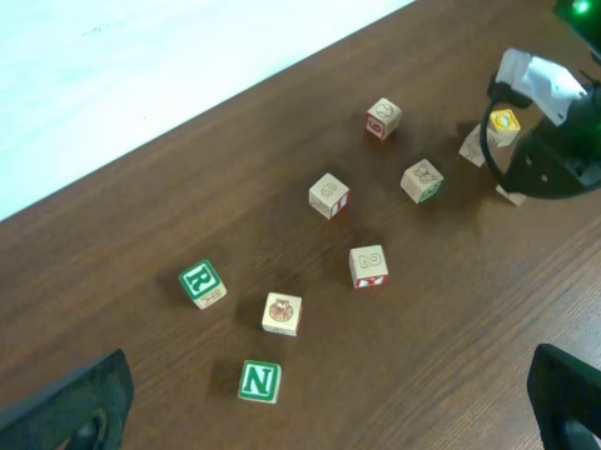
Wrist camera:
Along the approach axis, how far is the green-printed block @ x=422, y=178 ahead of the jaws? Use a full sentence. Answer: The along-axis distance from the fingertips to the green-printed block @ x=422, y=178 works out to 339 millimetres.
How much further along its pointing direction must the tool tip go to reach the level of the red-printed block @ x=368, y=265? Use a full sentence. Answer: Along the gripper's pointing direction, the red-printed block @ x=368, y=265 lies ahead of the fingertips by 259 millimetres.
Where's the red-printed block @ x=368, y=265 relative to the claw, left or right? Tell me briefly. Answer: The red-printed block @ x=368, y=265 is positioned to the gripper's right.
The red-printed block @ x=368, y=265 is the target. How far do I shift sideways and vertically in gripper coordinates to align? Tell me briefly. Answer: You'd move 34 millimetres right and 132 millimetres down.
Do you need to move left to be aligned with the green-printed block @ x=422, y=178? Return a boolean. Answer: false
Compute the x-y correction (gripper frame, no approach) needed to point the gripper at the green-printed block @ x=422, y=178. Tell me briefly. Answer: It's 95 millimetres right and 73 millimetres down.
